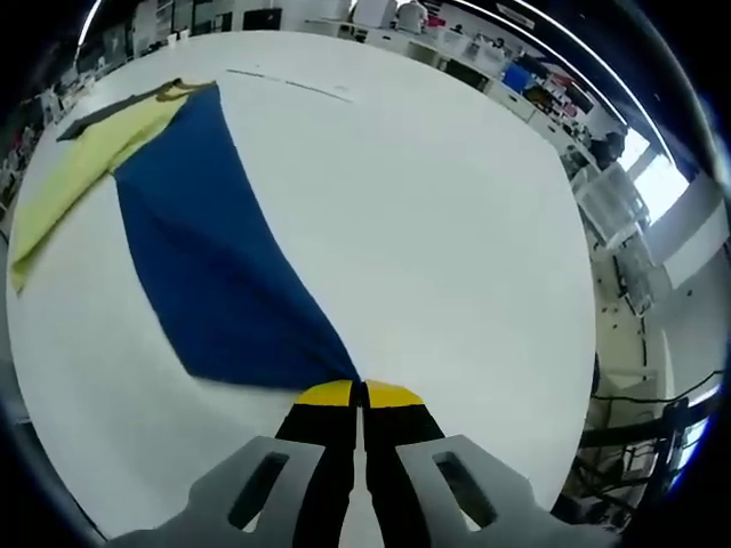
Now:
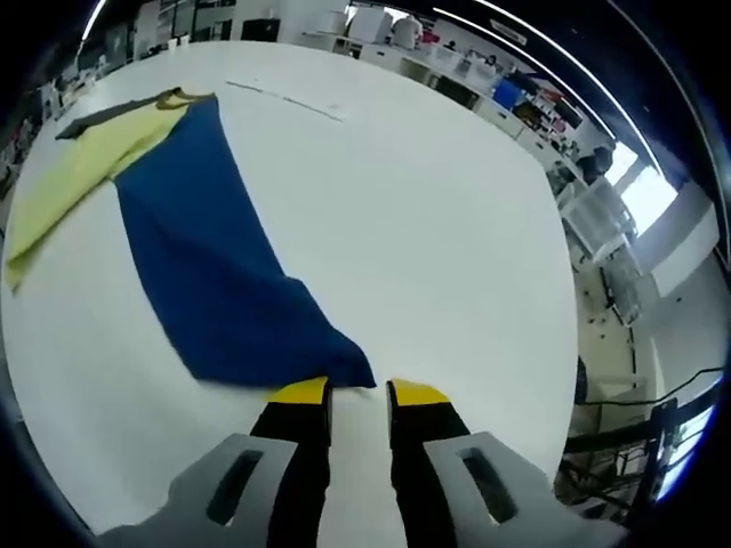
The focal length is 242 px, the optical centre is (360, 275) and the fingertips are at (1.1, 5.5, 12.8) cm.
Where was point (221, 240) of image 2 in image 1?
[221, 229]
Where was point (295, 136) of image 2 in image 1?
[299, 119]
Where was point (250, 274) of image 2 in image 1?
[251, 268]
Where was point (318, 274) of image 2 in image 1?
[322, 262]
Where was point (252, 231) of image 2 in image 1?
[254, 219]
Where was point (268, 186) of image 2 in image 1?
[271, 171]
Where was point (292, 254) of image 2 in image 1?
[295, 241]
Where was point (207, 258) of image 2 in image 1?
[207, 249]
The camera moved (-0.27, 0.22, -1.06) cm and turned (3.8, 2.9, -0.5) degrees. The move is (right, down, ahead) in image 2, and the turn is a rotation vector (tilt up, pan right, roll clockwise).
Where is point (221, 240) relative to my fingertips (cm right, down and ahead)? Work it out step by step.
In image 1: (221, 229)
Lens distortion: large, but it has little effect on this depth
Without the rotation = (221, 229) rotated by (-3.8, -2.9, 0.5) degrees = (206, 243)
Disparity in x = 206 - 221 = -15 px
Pixels from centre = 206 - 360 = -154 px
Depth = (focal length · move right - pixels from centre · move ahead) / disparity = (242 · (-0.27) - (-154) · (-1.06)) / (-15) = (-65.34 - 163.24) / (-15) = -228.58 / (-15) = 15.2 cm
Right of the camera ≈ -10.0 cm
Down from the camera ≈ -2.5 cm
Offset = (right, down, depth) - fingertips = (-10.0, -2.5, 15.2) - (1.1, 5.5, 12.8) = (-11.1, -8.0, 2.4) cm
If I closed now, would that point be between the fingertips? no
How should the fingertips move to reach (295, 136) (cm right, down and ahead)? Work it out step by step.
In image 1: (299, 119)
Lens distortion: too large to triangulate
Depth by eye ≈ 24.5 cm
Right of the camera ≈ -7.7 cm
Down from the camera ≈ -16.4 cm
Offset = (right, down, depth) - fingertips = (-7.7, -16.4, 24.5) - (1.1, 5.5, 12.8) = (-8.8, -21.9, 11.7) cm
If I closed now, would that point be between the fingertips? no
